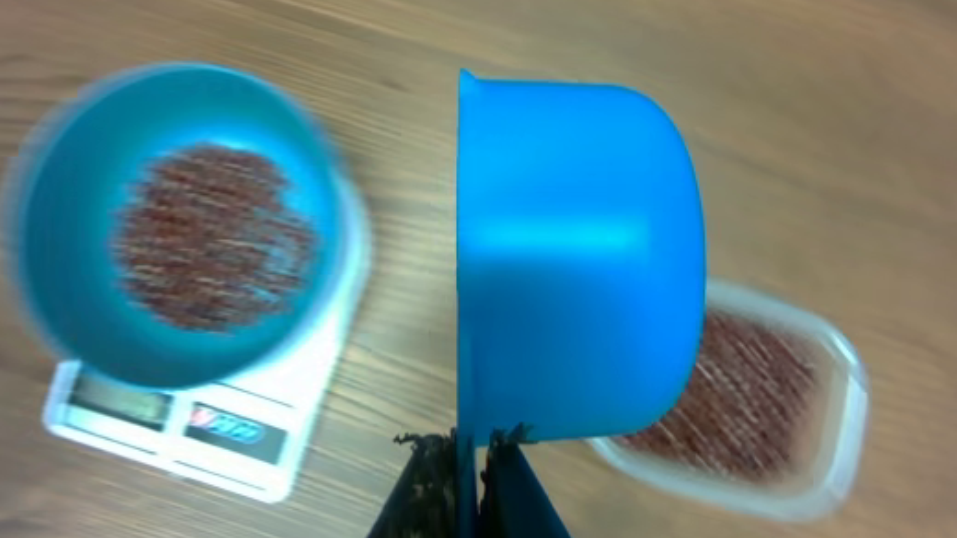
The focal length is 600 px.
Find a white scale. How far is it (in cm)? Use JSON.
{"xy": [221, 433], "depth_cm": 36.4}
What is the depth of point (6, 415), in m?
0.375
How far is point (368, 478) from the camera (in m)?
0.383
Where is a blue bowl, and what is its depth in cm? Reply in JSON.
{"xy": [161, 107], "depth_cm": 32.8}
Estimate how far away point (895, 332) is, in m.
0.415
